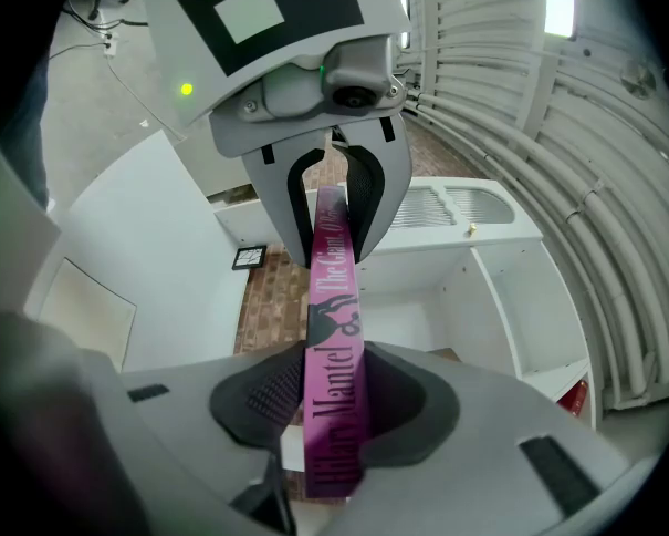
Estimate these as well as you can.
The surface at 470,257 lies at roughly 35 centimetres from the camera.
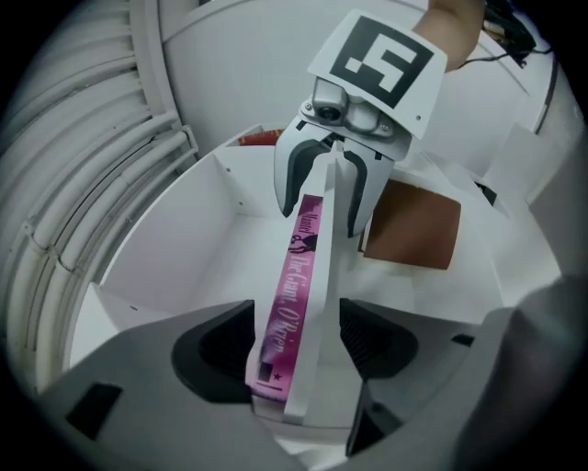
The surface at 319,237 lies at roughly 15 centimetres from the camera.
